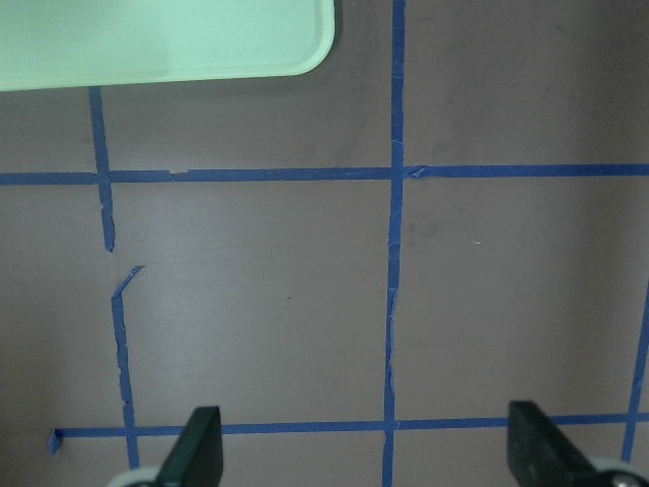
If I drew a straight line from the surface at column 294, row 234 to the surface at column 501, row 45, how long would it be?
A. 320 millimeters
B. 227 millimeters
B
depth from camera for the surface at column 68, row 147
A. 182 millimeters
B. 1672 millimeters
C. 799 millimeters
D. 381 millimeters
D
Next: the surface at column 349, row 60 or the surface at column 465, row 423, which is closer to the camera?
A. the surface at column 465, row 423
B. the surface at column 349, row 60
B
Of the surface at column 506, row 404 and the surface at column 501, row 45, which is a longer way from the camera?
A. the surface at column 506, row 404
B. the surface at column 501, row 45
A
